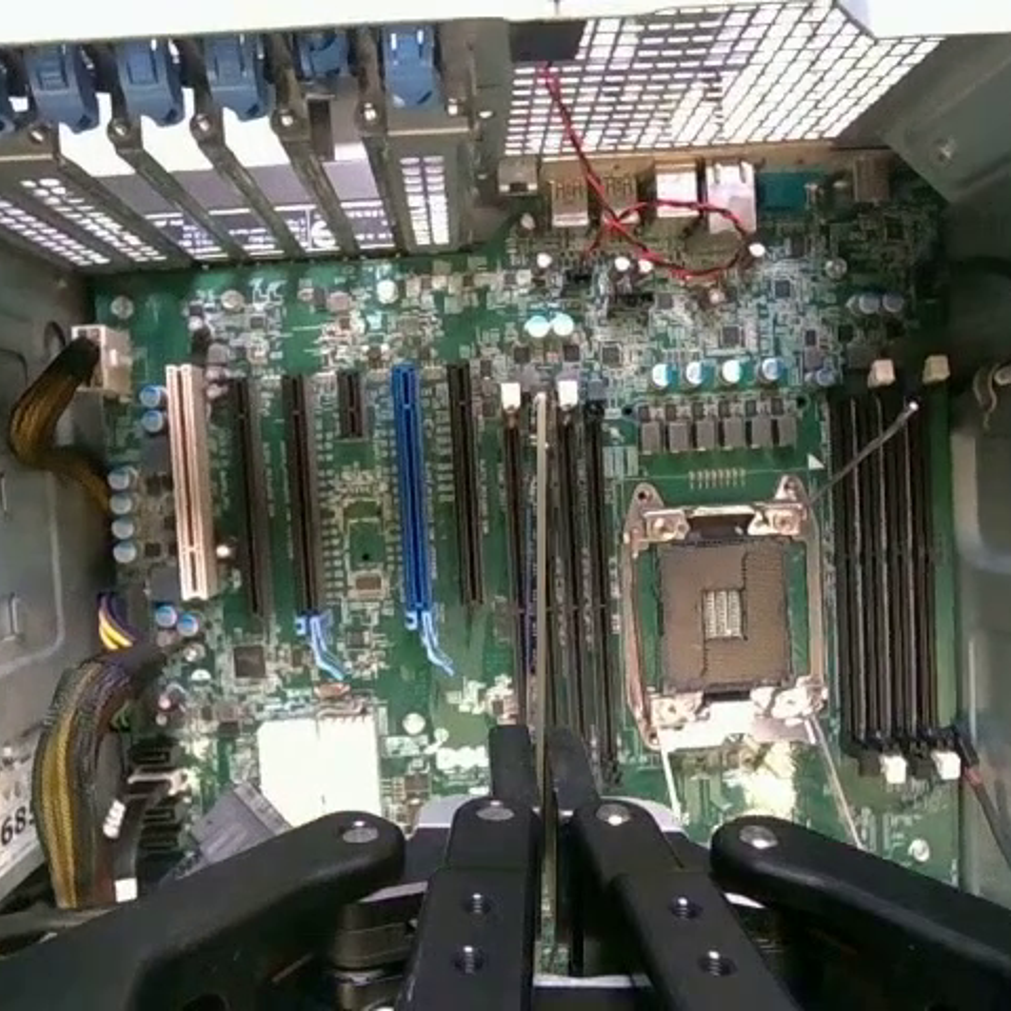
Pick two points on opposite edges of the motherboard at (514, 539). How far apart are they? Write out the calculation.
Physical size ≈ 31.7 cm
Edge pixels: (114, 556), (950, 522)
Size in pixels = √((950 - 114)² + (556 - 522)²) = 837 px
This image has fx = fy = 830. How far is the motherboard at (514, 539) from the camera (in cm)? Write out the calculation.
Distance = focal length · physical size / size in pixels = 830 · 31.7 / 837 = 31.4 cm
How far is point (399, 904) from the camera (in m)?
0.098
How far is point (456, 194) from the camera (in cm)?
25.0
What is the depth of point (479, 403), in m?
0.311
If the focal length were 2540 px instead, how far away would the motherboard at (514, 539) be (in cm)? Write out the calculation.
Distance = focal length · physical size / size in pixels = 2540 · 31.7 / 837 = 96.2 cm
